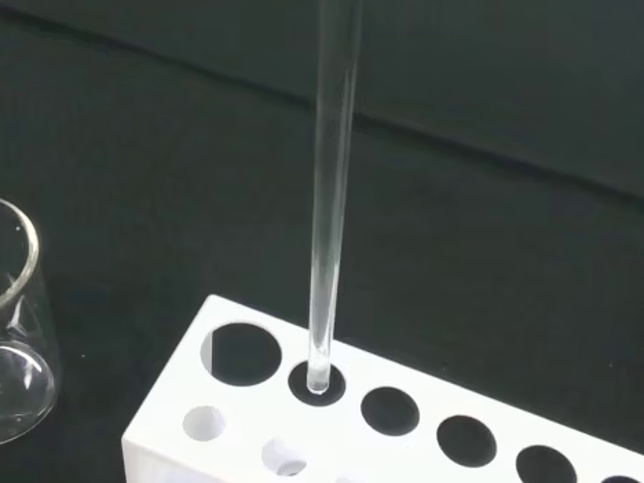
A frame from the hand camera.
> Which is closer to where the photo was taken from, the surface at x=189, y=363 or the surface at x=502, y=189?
surface at x=189, y=363
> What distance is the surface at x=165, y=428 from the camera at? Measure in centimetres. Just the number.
28.9
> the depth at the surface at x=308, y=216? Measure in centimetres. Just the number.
49.7
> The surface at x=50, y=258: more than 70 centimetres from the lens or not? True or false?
false
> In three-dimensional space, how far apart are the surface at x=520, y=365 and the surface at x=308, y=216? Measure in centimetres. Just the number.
14.7
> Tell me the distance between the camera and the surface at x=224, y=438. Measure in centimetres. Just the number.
28.9
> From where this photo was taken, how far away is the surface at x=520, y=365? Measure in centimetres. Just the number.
44.1
